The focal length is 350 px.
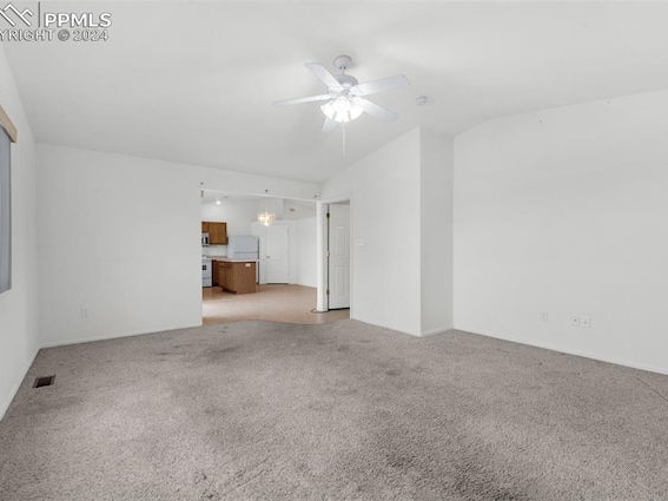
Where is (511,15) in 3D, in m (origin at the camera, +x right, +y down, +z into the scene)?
(1.21, -1.59, 2.34)

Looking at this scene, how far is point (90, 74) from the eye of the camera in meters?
2.80

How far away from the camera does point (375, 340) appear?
14.1 feet

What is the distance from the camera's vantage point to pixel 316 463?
187 cm

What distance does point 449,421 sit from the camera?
7.55 feet

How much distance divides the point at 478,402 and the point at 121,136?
4.44 m

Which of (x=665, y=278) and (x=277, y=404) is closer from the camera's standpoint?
(x=277, y=404)

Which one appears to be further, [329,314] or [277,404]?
[329,314]

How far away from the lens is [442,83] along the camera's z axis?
130 inches

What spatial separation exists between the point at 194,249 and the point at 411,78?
360 cm

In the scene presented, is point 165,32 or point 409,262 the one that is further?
point 409,262

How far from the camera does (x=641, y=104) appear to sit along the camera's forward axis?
3307mm

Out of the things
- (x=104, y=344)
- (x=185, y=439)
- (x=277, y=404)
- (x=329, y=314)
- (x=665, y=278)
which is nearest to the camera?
(x=185, y=439)

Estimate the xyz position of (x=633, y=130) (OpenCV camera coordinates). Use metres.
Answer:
(2.93, -1.18, 3.35)

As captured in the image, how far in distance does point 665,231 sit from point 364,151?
3.45m

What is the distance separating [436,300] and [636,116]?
9.34 ft

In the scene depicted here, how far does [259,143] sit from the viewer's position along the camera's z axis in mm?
4406

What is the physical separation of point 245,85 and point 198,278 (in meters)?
2.93

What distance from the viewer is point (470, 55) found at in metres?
2.83

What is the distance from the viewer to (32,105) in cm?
319

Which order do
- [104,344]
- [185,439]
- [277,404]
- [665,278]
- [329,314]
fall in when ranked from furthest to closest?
1. [329,314]
2. [104,344]
3. [665,278]
4. [277,404]
5. [185,439]

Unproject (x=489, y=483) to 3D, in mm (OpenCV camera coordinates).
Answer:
(767, 1148, 1698)

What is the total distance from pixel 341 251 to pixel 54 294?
4137mm
